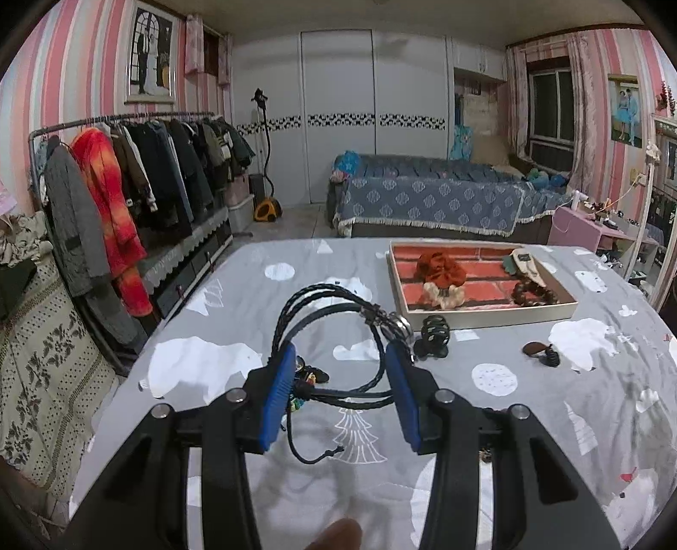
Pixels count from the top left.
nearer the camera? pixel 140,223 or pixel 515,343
Pixel 515,343.
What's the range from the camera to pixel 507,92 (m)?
Approximately 2.49 m.
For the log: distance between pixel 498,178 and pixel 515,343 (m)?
Approximately 2.74 m.
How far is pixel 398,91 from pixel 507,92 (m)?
Approximately 1.66 m.
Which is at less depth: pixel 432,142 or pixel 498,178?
Pixel 498,178.
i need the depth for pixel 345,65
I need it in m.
Approximately 2.59 m.
